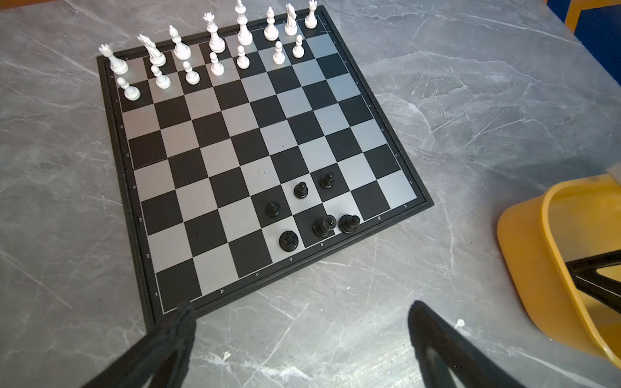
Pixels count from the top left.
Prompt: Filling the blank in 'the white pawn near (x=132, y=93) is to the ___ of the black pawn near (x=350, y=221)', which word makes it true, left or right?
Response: left

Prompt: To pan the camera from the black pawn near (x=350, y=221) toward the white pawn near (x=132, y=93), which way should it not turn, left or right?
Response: right

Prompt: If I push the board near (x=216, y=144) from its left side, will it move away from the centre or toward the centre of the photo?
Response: toward the centre

